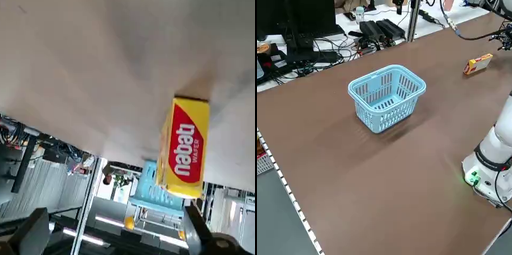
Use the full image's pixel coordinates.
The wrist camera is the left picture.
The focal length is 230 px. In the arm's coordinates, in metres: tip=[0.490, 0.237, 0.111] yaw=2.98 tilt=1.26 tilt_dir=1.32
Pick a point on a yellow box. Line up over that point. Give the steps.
Yellow box: pixel (183, 147)
Where the gripper would land: (156, 60)
Error right in the picture: about 0.043 m
Error up in the picture: about -0.051 m
Picture right, in the arm's axes = (cos(yaw), sin(yaw)) = (cos(2.98), sin(2.98)) = (-0.987, 0.161)
Picture up, in the arm's axes = (-sin(yaw), cos(yaw)) = (-0.161, -0.987)
Move = error right * picture right + error up * picture up = 0.043 * (-0.987, 0.161) + (-0.051) * (-0.161, -0.987) = (-0.034, 0.057) m
New position = tip + move = (0.490, 0.237) + (-0.034, 0.057) = (0.456, 0.294) m
Distance to move = sqrt((-0.034)^2 + 0.057^2) = 0.066 m
Already lined up (within 0.02 m)? 0.066 >= 0.02, so no
